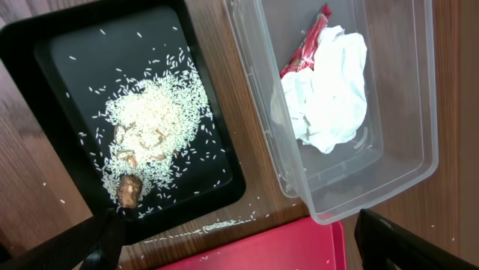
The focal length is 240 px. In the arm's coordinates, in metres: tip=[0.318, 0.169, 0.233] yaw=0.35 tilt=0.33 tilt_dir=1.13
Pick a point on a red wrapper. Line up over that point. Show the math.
Red wrapper: at (301, 61)
Where the gripper would land: (195, 121)
Offset right in the picture ≈ 0.136 m
Offset up in the picture ≈ 0.079 m
Picture right, in the arm's axes = (cos(yaw), sin(yaw)) = (cos(0.35), sin(0.35)) = (0.939, 0.343)
Picture up, in the arm's axes = (-sin(yaw), cos(yaw)) = (-0.343, 0.939)
Move = offset right × picture right + offset up × picture up = 0.136 × (0.939, 0.343) + 0.079 × (-0.343, 0.939) = (0.101, 0.121) m
New position = tip + move = (0.318, 0.169) + (0.101, 0.121) = (0.419, 0.290) m
Length of the move = √(0.101² + 0.121²) = 0.158 m
Lined up already (within 0.02 m)? 0.158 ≥ 0.02, so no
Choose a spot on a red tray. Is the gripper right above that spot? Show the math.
Red tray: at (301, 246)
Where the gripper would land: (195, 121)
Offset right in the picture ≈ 0.176 m
Offset up in the picture ≈ -0.226 m
Picture right, in the arm's axes = (cos(yaw), sin(yaw)) = (cos(0.35), sin(0.35)) = (0.939, 0.343)
Picture up, in the arm's axes = (-sin(yaw), cos(yaw)) = (-0.343, 0.939)
Move = offset right × picture right + offset up × picture up = 0.176 × (0.939, 0.343) + (-0.226) × (-0.343, 0.939) = (0.243, -0.152) m
New position = tip + move = (0.318, 0.169) + (0.243, -0.152) = (0.561, 0.017) m
Length of the move = √(0.243² + (-0.152)²) = 0.287 m
Lined up (within 0.02 m)? 0.287 ≥ 0.02, so no
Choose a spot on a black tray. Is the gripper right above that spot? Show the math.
Black tray: at (58, 34)
Where the gripper would land: (195, 121)
Offset right in the picture ≈ -0.147 m
Offset up in the picture ≈ 0.102 m
Picture right, in the arm's axes = (cos(yaw), sin(yaw)) = (cos(0.35), sin(0.35)) = (0.939, 0.343)
Picture up, in the arm's axes = (-sin(yaw), cos(yaw)) = (-0.343, 0.939)
Move = offset right × picture right + offset up × picture up = -0.147 × (0.939, 0.343) + 0.102 × (-0.343, 0.939) = (-0.173, 0.045) m
New position = tip + move = (0.318, 0.169) + (-0.173, 0.045) = (0.145, 0.214) m
Length of the move = √((-0.173)² + 0.045²) = 0.179 m
Lined up (within 0.02 m)? 0.179 ≥ 0.02, so no
